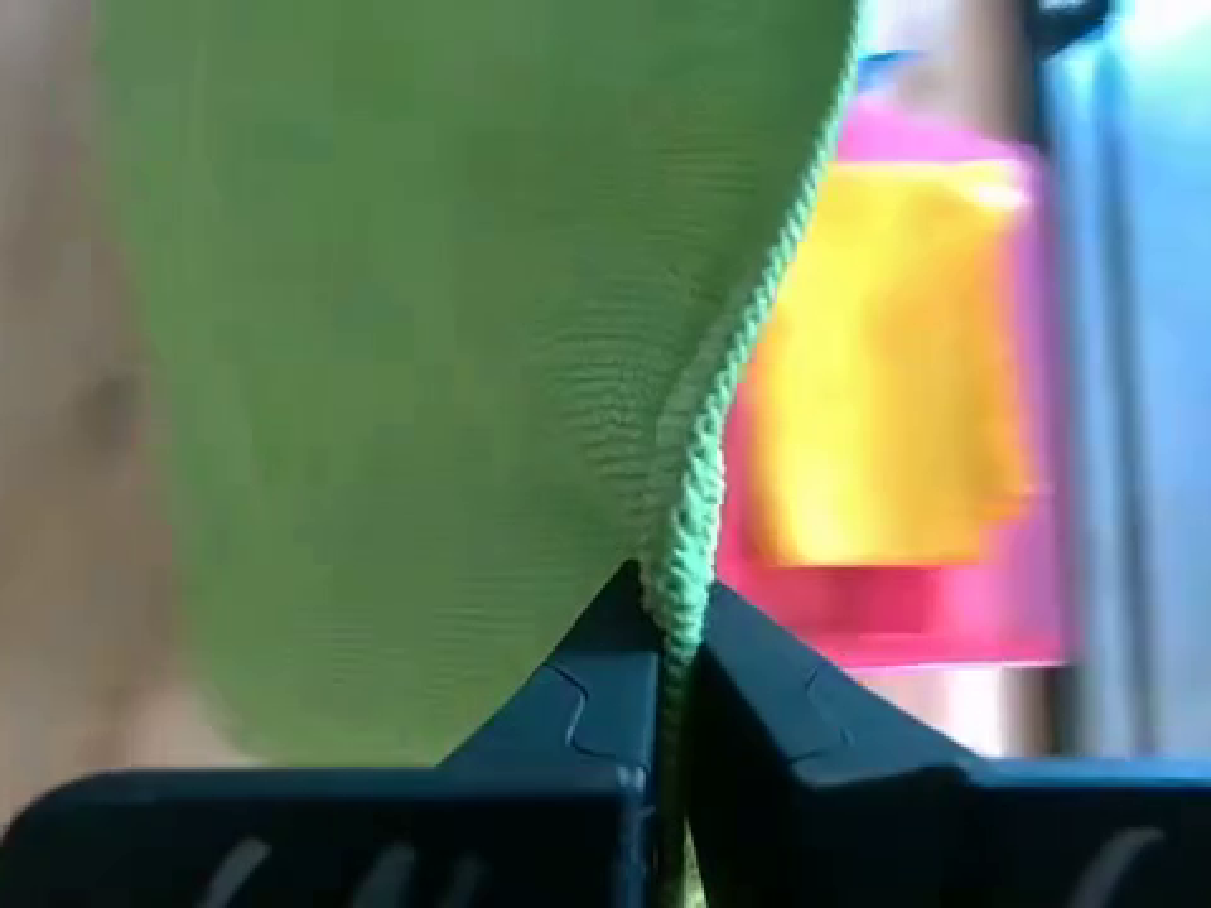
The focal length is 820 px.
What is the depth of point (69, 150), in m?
0.307
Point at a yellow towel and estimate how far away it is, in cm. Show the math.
Pixel: (891, 452)
Edge pixels: (884, 166), (895, 564)
Size in pixels = √((895 − 884)² + (564 − 166)²) = 398 px
Physical size ≈ 20.5 cm
Distance from the camera = focal length × physical size / size in pixels = 820 × 20.5 / 398 = 42.2 cm
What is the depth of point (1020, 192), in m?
0.439
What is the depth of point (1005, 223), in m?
0.436
